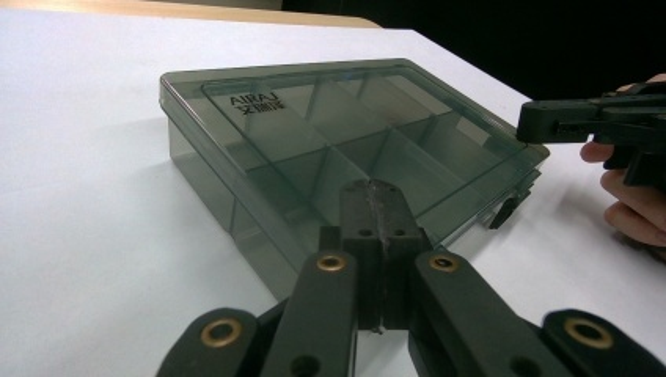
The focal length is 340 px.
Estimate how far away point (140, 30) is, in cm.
27.4
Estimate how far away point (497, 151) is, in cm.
20.6
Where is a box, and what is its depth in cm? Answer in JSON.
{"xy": [285, 131], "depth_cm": 15.9}
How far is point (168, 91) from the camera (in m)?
0.150
